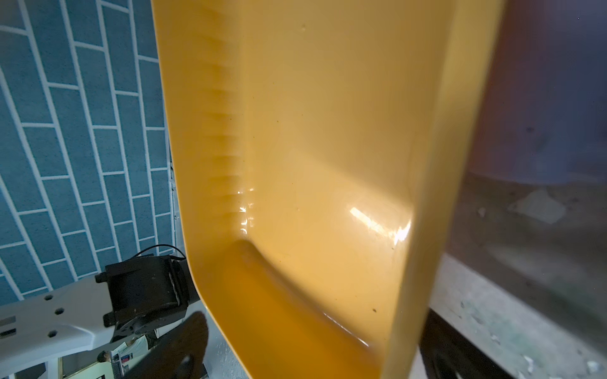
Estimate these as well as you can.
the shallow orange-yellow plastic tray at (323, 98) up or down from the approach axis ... up
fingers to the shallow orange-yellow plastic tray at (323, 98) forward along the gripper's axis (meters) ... 0.086
